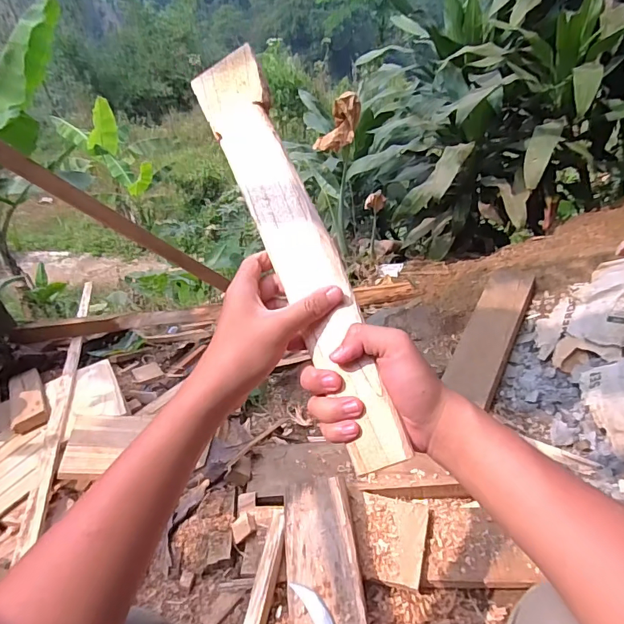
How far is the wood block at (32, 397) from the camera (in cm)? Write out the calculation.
Opposite edges: (29, 370), (29, 431)
Physical size ≈ 17.4 cm
Size in pixels = 431 - 370 = 61 px
Focal length ≈ 450 px
Distance from the camera = focal length · physical size / size in pixels = 450 · 17.4 / 61 = 128.4 cm
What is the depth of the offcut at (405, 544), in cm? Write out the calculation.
Opposite edges: (396, 499), (396, 586)
Physical size ≈ 14.7 cm
Size in pixels = 586 - 499 = 87 px
Distance from the camera = focal length · physical size / size in pixels = 450 · 14.7 / 87 = 76.0 cm
